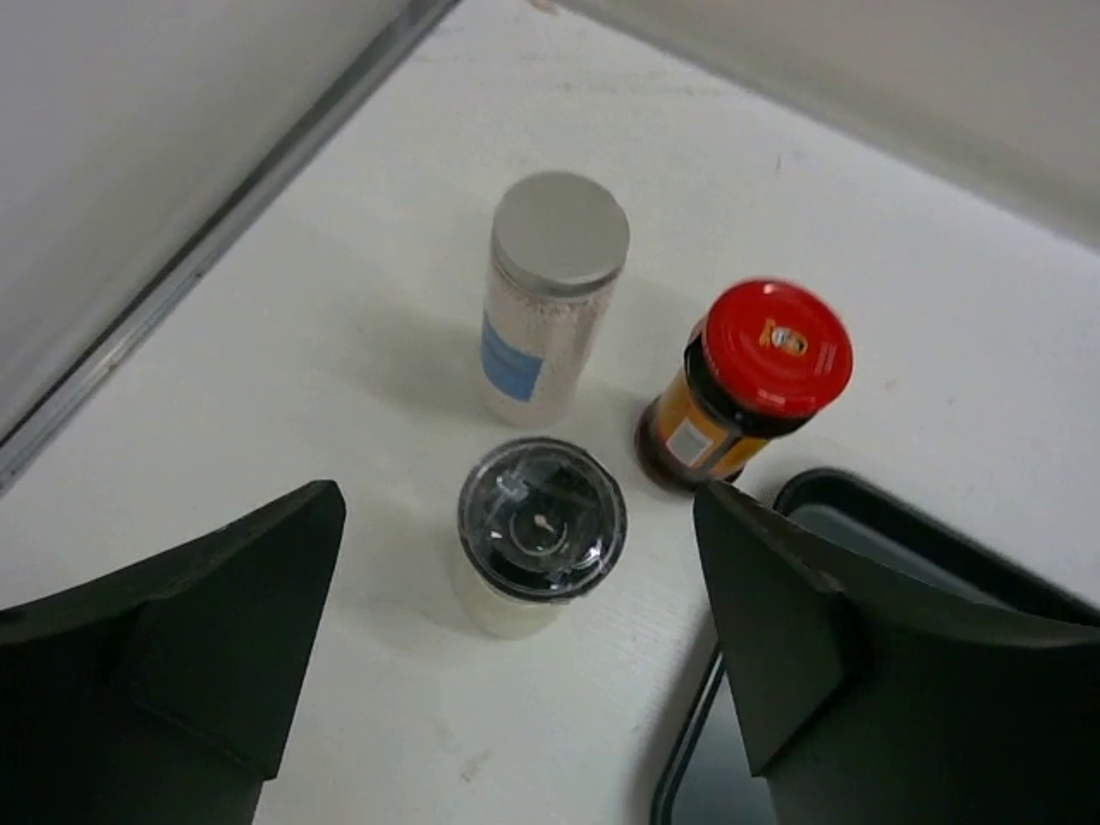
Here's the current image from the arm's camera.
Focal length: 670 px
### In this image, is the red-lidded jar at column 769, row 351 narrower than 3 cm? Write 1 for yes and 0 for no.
0

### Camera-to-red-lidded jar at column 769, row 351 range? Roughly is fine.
28 cm

